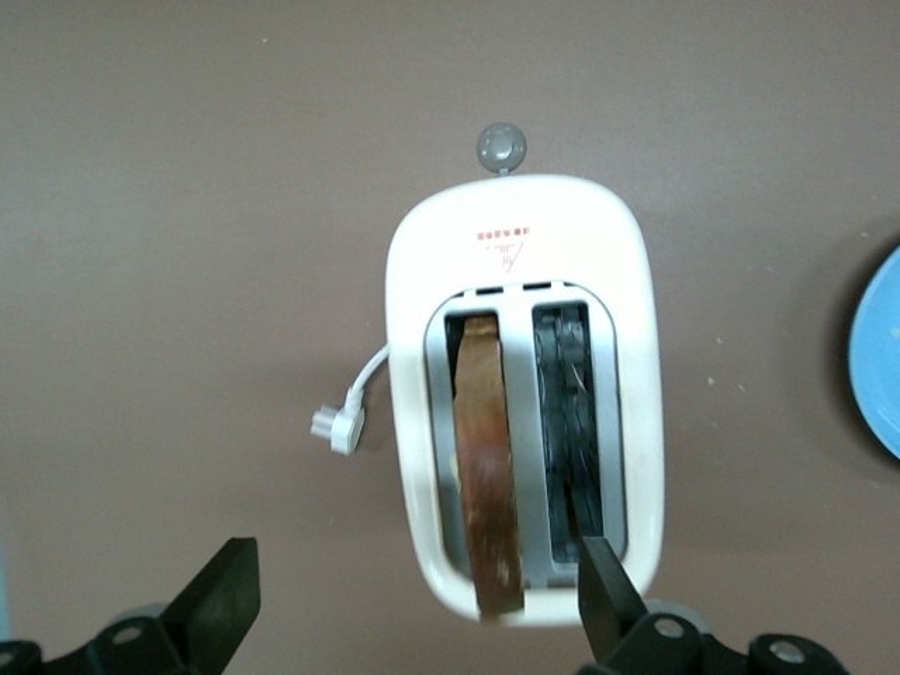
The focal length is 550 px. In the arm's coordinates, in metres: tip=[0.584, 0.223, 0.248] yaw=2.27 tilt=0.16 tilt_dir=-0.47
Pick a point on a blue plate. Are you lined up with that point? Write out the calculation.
Blue plate: pixel (876, 324)
Going straight down, the gripper lands at: (491, 373)
Error right in the image ≈ 0.266 m
Error up in the image ≈ 0.038 m
Image right, in the arm's axes = (cos(yaw), sin(yaw)) = (cos(2.27), sin(2.27)) = (-0.644, 0.765)
Image up, in the arm's axes = (-sin(yaw), cos(yaw)) = (-0.765, -0.644)
Move = error right × image right + error up × image up = 0.266 × (-0.644, 0.765) + 0.038 × (-0.765, -0.644) = (-0.200, 0.179) m
New position = tip + move = (0.584, 0.223) + (-0.200, 0.179) = (0.384, 0.402) m
Length of the move = √((-0.200)² + 0.179²) = 0.268 m
Lined up (within 0.02 m)? 0.268 ≥ 0.02, so no
